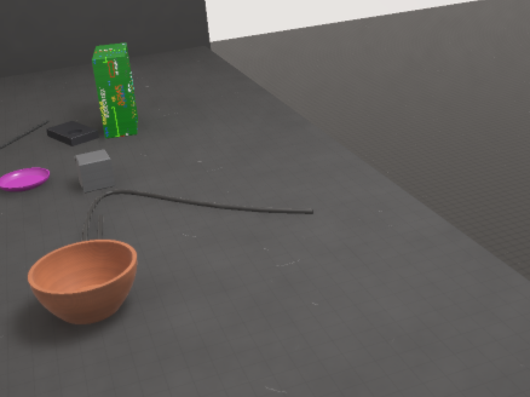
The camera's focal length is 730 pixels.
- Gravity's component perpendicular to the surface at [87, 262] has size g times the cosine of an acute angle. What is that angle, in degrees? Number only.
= 68
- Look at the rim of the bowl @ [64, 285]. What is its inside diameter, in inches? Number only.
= 3
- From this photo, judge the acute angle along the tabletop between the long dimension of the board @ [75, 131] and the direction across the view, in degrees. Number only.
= 48
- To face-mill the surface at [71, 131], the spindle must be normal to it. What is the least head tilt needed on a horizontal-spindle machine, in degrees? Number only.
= 88
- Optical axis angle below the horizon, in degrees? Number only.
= 24
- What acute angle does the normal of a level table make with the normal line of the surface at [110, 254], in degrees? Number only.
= 74
